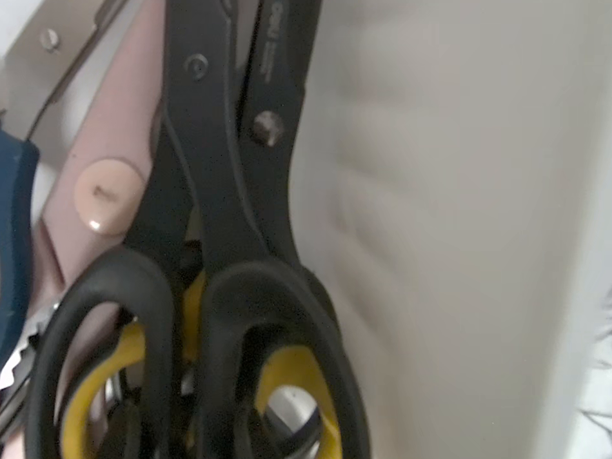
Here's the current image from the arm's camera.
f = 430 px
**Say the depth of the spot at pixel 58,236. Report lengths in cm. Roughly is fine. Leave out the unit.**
10

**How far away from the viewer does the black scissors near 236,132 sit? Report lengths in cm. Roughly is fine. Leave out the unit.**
10

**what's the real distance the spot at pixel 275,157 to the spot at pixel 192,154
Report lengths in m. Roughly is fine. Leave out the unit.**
0.02

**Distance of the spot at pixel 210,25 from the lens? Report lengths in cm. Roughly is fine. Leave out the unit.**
9

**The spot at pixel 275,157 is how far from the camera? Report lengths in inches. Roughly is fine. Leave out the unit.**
4

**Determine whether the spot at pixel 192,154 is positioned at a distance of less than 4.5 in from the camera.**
yes

